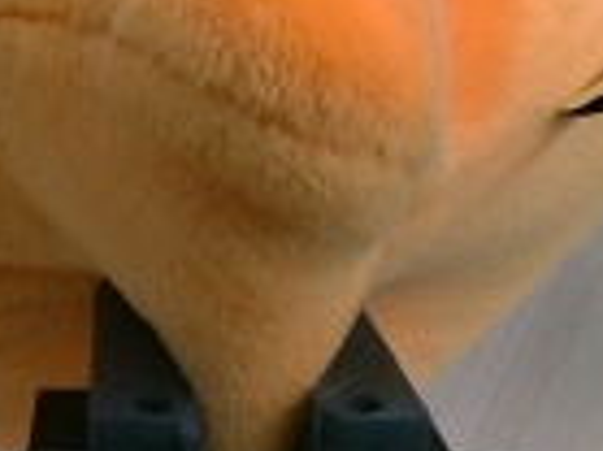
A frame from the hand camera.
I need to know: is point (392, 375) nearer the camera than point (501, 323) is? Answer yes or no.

Yes

